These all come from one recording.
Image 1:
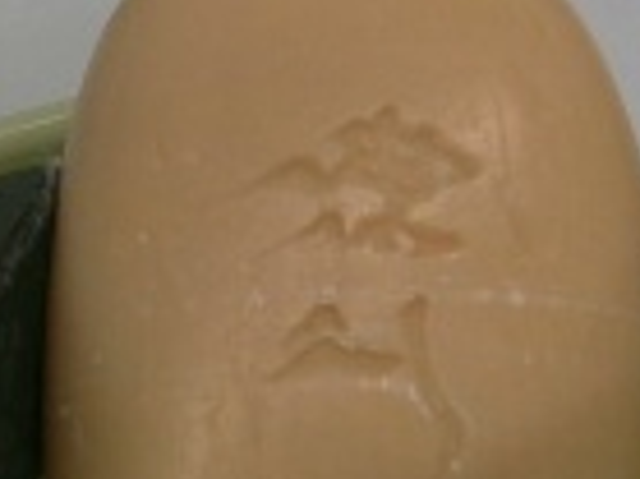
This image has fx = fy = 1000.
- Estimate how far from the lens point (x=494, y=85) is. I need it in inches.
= 3.4
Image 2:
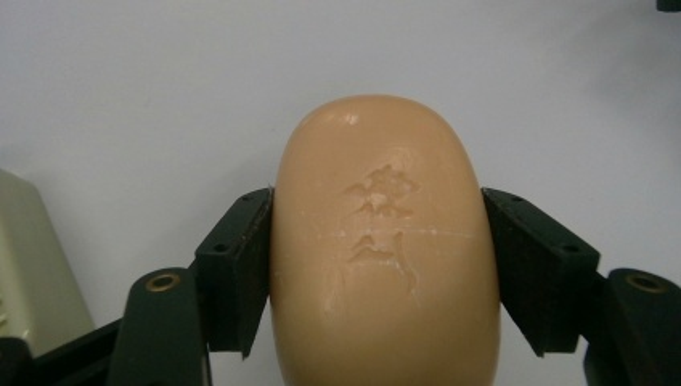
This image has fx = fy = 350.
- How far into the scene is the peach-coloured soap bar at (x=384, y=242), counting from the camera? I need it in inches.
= 3.0
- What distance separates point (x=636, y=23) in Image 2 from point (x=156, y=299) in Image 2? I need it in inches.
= 12.3
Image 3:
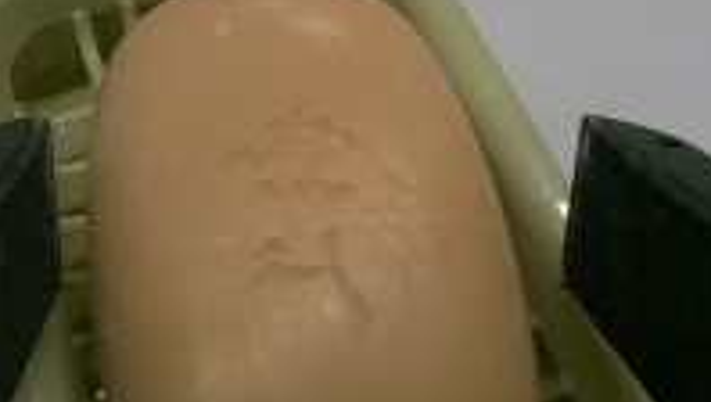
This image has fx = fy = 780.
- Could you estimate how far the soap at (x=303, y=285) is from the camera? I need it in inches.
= 3.1
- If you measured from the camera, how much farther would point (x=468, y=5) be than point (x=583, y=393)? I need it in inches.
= 2.0
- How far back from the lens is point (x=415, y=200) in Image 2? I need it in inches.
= 3.1
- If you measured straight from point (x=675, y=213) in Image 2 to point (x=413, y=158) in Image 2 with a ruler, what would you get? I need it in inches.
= 6.7
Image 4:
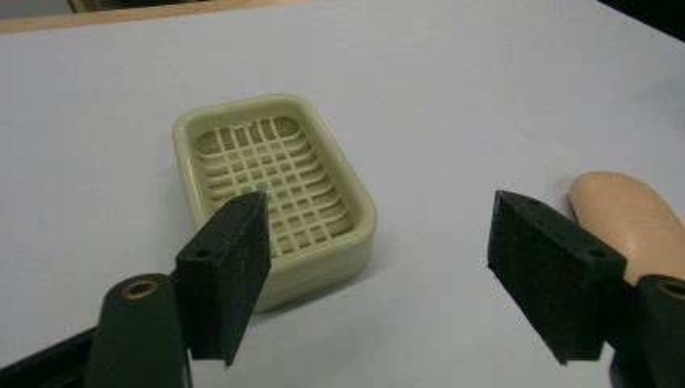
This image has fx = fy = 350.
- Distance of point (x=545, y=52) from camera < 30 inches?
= Yes
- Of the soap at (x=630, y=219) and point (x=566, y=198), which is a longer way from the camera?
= point (x=566, y=198)
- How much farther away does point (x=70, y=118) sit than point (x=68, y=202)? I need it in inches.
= 1.7
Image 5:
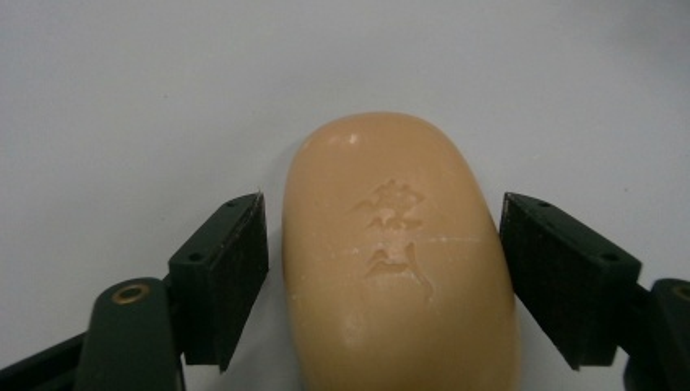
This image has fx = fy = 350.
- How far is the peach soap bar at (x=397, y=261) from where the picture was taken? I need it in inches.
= 3.2
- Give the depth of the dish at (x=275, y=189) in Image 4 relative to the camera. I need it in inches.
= 7.7
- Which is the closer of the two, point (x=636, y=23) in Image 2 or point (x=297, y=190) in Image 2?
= point (x=297, y=190) in Image 2
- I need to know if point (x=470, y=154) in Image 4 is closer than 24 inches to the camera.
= Yes
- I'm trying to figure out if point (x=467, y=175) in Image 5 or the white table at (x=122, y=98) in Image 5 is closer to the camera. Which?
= point (x=467, y=175) in Image 5
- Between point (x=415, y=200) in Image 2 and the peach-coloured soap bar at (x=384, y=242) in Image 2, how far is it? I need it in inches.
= 0.5
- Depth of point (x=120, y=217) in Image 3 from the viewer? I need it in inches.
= 3.2
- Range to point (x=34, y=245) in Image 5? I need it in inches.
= 4.4
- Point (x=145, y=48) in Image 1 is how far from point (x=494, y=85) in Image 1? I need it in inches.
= 1.2
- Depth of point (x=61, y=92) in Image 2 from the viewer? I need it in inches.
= 8.4
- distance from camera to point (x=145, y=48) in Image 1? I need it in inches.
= 3.5
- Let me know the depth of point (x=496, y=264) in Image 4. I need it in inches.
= 3.9
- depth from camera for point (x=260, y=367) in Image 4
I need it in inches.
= 6.0
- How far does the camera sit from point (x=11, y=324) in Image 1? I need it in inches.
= 3.1
